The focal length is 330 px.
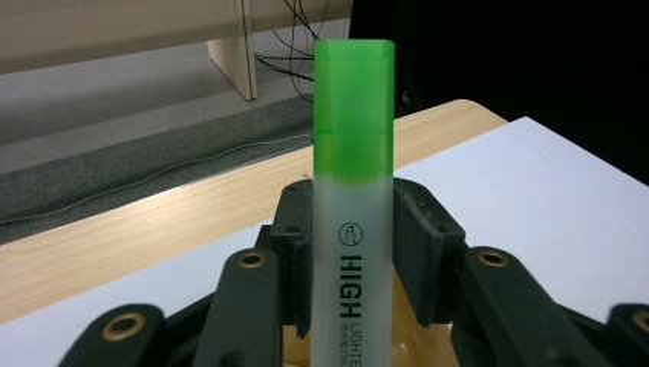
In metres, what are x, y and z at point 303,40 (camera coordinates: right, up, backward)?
(-0.134, 0.934, -2.157)

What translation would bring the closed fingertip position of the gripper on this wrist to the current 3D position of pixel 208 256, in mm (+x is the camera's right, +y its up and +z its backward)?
(-105, -52, -160)

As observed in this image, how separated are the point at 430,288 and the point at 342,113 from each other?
0.156 ft

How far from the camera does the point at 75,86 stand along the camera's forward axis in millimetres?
1716

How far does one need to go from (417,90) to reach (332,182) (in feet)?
4.117

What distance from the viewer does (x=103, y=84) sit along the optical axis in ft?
5.704

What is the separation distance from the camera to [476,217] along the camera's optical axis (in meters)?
0.319

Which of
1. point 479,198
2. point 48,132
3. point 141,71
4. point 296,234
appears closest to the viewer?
point 296,234

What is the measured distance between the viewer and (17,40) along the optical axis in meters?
1.078

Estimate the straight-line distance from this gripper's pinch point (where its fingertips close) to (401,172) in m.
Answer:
0.258

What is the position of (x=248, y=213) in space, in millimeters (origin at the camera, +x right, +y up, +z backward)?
(-76, -30, -334)

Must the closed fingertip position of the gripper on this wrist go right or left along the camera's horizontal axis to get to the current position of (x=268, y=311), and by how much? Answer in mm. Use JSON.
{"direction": "left", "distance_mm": 19}

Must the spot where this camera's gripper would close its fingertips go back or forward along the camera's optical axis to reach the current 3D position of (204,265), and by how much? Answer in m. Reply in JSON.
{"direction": "forward", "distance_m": 0.154}

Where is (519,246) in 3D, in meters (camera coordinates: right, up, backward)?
(0.176, -0.057, -0.298)

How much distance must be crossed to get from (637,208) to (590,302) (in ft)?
0.482

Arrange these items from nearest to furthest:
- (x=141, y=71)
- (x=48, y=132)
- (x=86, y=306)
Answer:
(x=86, y=306) < (x=48, y=132) < (x=141, y=71)

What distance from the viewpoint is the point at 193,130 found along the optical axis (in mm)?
1496

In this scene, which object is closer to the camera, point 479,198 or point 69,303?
point 69,303

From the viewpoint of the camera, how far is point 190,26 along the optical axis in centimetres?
134.5

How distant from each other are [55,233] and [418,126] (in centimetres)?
42.7

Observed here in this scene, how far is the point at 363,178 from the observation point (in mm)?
88

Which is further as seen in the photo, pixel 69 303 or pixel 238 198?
pixel 238 198

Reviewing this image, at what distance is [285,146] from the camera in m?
1.459

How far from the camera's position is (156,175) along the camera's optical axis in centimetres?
129.3

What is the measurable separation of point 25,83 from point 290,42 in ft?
4.759

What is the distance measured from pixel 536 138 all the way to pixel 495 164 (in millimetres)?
89

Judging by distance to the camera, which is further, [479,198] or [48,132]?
[48,132]
